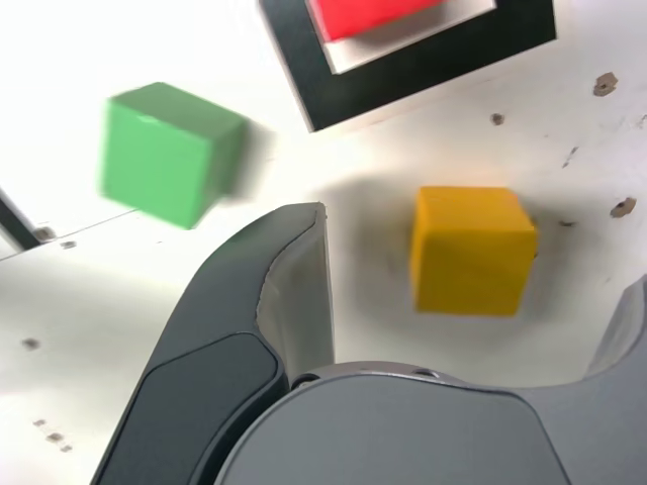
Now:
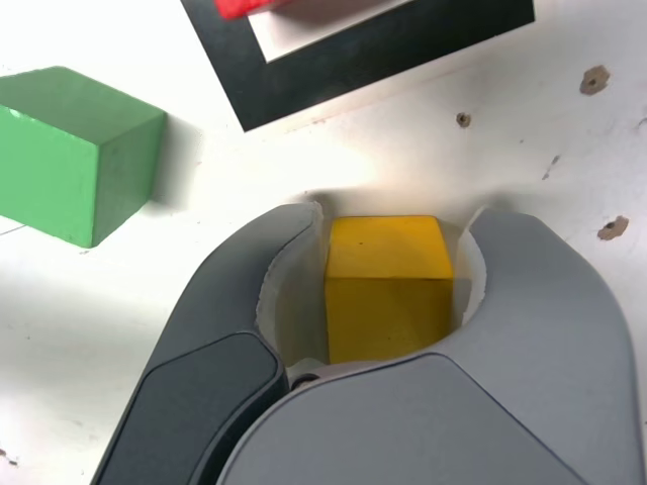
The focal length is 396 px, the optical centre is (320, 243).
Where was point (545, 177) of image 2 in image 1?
[565, 165]
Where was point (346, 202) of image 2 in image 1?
[392, 189]
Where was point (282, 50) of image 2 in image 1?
[351, 64]
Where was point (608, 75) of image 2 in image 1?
[616, 80]
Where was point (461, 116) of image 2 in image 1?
[495, 116]
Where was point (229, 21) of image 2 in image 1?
[307, 42]
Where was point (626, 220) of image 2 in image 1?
[634, 200]
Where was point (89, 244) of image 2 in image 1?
[189, 225]
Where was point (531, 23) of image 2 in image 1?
[553, 40]
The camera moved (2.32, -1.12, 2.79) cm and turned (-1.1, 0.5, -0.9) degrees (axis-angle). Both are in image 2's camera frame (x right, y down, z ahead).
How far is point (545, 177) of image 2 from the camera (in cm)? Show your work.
Same point in image 1: (565, 165)
Lens distortion: small
Without the rotation = (565, 165) rotated by (1.1, -0.5, 0.9) degrees = (562, 161)
Shift in x = 562 - 545 = 17 px
Pixels from centre = 562 - 320 = 242 px
Depth = (focal length * move right - pixels from centre * move ahead) / shift = (396 * 2.32 - 242 * 2.79) / 17 = (918.72 - 675.18) / 17 = 243.54 / 17 = 14.3 cm
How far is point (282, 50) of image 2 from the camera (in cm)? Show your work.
Same point in image 1: (351, 64)
Lens distortion: small
Without the rotation = (351, 64) rotated by (1.1, -0.5, 0.9) degrees = (351, 55)
Shift in x = 351 - 282 = 69 px
Pixels from centre = 351 - 320 = 31 px
Depth = (focal length * move right - pixels from centre * move ahead) / shift = (396 * 2.32 - 31 * 2.79) / 69 = (918.72 - 86.49) / 69 = 832.23 / 69 = 12.1 cm
